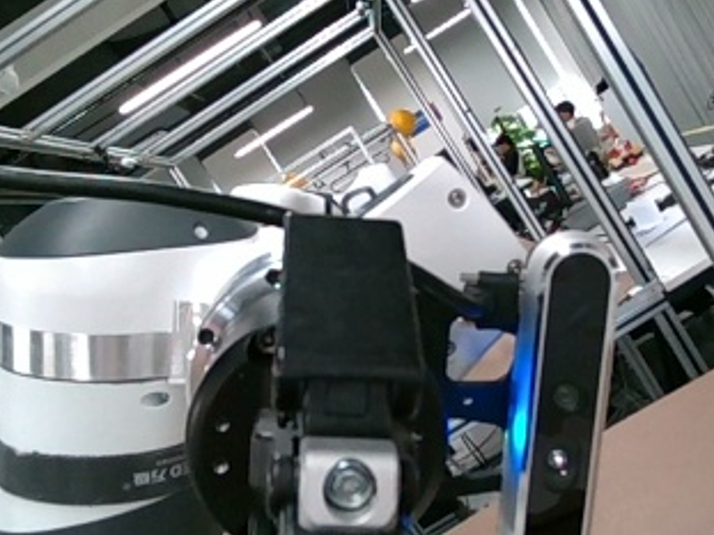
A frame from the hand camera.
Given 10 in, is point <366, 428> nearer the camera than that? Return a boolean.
True

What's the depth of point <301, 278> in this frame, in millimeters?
The depth is 164 mm.

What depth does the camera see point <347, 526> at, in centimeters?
About 13.0 cm.

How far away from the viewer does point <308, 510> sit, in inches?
Approximately 5.1 in.

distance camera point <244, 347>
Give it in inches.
Looks like 8.5 in.

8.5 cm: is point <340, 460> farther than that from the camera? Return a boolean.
True

